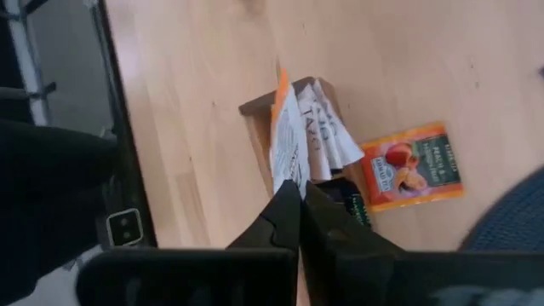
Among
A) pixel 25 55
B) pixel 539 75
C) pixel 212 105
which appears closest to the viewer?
pixel 539 75

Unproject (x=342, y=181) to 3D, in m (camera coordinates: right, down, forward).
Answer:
(0.056, 0.023, 0.220)

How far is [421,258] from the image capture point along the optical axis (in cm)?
3.5

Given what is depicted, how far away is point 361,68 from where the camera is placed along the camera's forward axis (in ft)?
0.85

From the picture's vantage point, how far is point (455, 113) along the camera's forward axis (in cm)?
23.1

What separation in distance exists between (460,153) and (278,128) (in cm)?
18.9

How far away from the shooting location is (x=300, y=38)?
27.8 centimetres

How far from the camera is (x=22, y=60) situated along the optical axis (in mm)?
1861

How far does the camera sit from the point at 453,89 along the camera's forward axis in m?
0.23

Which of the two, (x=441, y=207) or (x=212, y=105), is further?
(x=212, y=105)

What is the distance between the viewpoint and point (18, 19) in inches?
73.79

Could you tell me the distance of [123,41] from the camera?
378mm

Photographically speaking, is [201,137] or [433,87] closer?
[433,87]

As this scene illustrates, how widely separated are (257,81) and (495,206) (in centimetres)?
24.6

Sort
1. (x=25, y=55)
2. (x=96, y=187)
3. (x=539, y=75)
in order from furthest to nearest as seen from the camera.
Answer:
1. (x=25, y=55)
2. (x=96, y=187)
3. (x=539, y=75)

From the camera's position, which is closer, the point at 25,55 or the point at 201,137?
the point at 201,137

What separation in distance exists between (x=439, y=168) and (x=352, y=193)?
0.09m

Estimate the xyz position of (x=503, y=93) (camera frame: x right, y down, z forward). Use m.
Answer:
(0.183, -0.047, 0.217)

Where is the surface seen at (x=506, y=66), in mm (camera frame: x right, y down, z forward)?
(184, -67, 215)

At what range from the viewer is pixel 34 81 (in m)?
1.87

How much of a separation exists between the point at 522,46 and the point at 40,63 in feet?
8.27

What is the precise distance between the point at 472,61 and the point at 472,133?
0.191ft

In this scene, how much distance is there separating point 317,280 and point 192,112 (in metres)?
0.30
